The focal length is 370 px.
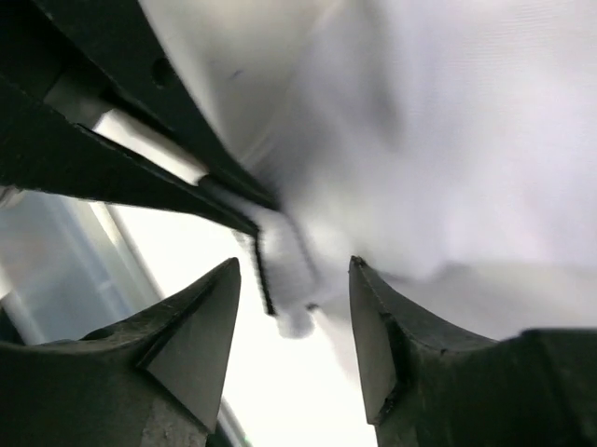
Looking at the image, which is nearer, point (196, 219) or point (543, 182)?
point (543, 182)

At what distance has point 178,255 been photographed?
9.75 inches

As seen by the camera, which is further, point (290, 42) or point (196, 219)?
point (196, 219)

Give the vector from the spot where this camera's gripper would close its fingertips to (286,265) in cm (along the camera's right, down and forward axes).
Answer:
(-0.3, 0.1, 1.3)

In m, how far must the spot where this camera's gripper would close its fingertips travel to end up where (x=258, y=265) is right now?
0.018

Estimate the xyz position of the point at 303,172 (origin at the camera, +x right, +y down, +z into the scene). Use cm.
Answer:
(-0.1, -2.2, 16.2)

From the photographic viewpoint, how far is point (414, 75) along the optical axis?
0.122 m

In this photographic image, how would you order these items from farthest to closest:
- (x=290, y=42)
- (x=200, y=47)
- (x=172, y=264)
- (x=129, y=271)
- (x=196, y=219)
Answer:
(x=129, y=271) → (x=172, y=264) → (x=196, y=219) → (x=200, y=47) → (x=290, y=42)

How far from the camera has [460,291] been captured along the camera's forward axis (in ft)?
0.457

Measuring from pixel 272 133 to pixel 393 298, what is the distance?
97mm

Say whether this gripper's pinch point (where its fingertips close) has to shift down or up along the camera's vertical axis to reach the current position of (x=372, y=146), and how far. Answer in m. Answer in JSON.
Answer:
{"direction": "up", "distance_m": 0.047}

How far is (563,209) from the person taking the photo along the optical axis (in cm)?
11.0

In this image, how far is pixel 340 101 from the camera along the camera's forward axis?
14.1 centimetres

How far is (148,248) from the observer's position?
0.880 ft

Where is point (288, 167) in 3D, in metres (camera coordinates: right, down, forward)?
(-0.008, -0.025, 0.166)

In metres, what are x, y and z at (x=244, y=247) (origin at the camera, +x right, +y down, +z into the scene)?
(-0.034, 0.014, 0.202)

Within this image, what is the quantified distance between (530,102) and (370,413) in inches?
3.93

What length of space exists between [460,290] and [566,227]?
0.139ft

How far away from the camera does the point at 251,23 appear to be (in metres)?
0.152

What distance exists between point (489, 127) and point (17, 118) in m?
0.124

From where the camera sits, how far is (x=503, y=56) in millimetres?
106

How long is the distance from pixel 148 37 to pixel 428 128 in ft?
0.295

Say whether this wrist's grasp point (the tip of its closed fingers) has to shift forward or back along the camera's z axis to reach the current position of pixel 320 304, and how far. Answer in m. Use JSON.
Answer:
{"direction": "forward", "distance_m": 0.036}

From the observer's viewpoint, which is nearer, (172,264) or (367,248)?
(367,248)

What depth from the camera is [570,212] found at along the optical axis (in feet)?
0.360

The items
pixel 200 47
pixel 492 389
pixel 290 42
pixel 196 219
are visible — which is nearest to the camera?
pixel 492 389

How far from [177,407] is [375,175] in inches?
4.03
